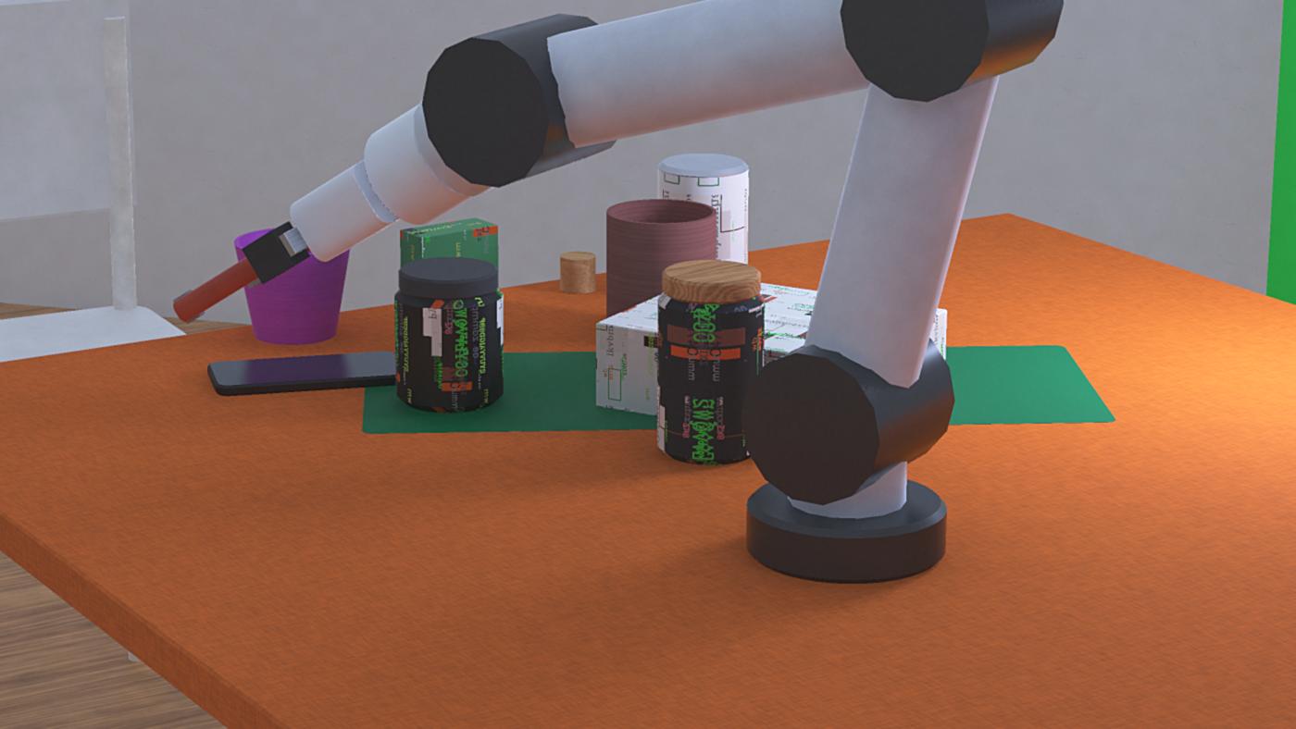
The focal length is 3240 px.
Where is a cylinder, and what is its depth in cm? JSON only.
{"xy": [578, 272], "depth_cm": 265.6}
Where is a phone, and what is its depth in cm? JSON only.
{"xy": [303, 373], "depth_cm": 240.3}
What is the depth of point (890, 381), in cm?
197.8
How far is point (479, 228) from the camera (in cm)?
248.8
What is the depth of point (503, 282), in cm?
548.7
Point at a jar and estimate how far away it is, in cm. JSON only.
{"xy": [449, 335], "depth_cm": 231.3}
